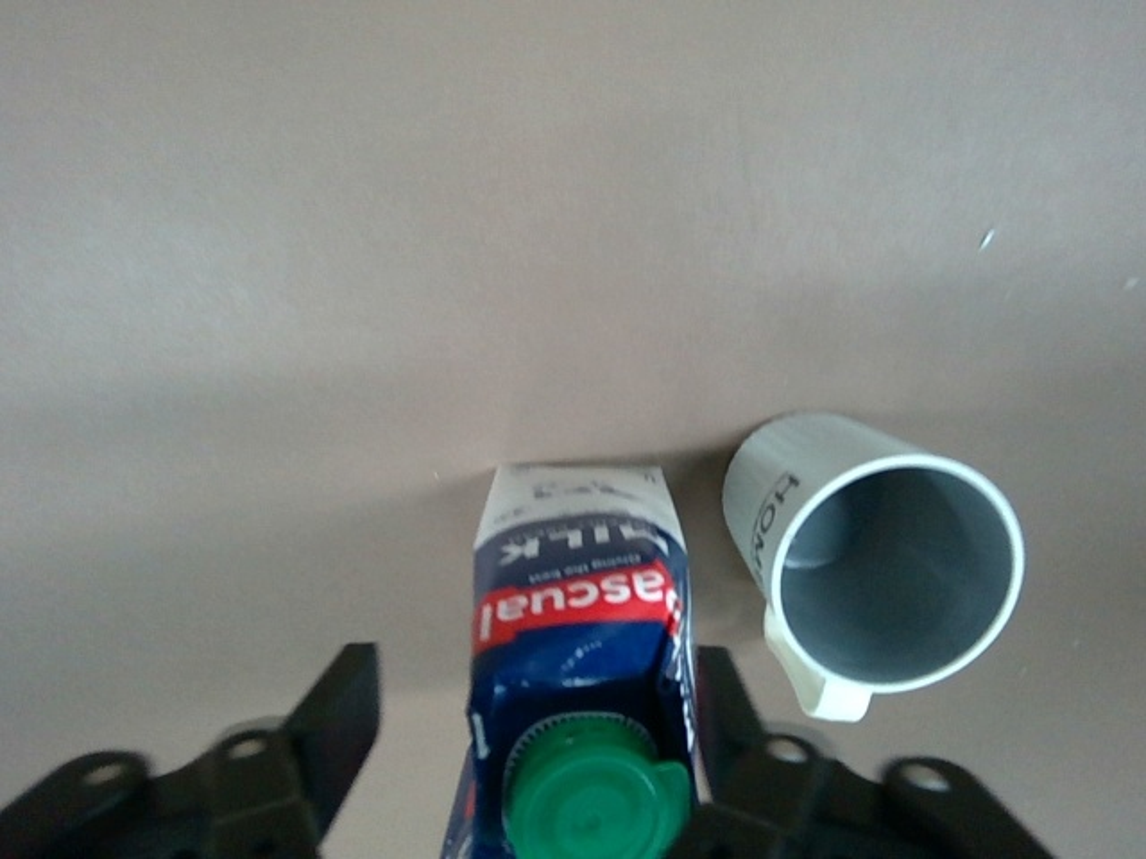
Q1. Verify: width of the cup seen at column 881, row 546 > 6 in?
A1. no

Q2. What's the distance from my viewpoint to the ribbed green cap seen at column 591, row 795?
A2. 4.9 in

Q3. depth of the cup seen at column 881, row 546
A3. 11.9 in

